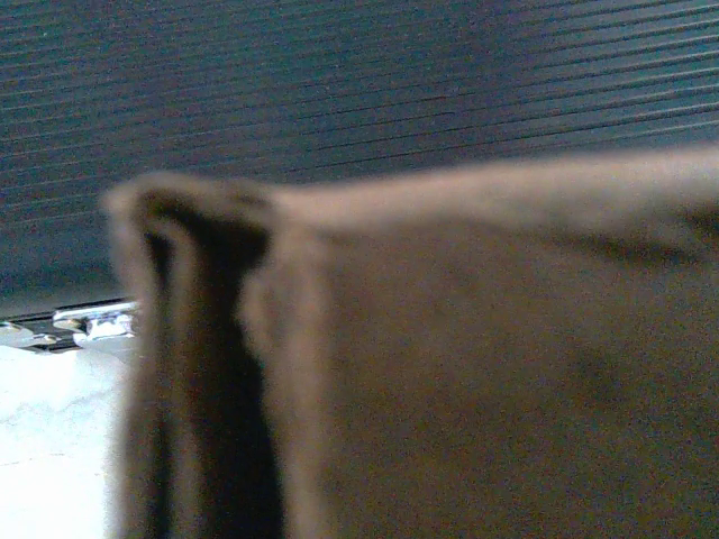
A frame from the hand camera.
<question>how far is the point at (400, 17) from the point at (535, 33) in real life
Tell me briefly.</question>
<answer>~36 mm</answer>
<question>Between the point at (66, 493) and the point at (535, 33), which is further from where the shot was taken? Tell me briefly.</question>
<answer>It would be the point at (66, 493).</answer>
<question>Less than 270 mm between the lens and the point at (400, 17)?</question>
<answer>Yes</answer>
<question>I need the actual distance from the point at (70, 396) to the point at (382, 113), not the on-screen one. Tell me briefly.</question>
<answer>They're about 139 mm apart.</answer>
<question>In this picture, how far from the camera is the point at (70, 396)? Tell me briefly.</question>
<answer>It's about 150 mm away.</answer>
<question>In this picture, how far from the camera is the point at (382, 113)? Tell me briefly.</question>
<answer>Roughly 110 mm.</answer>
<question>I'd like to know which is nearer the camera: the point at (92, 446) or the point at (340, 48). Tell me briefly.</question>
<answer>the point at (340, 48)</answer>
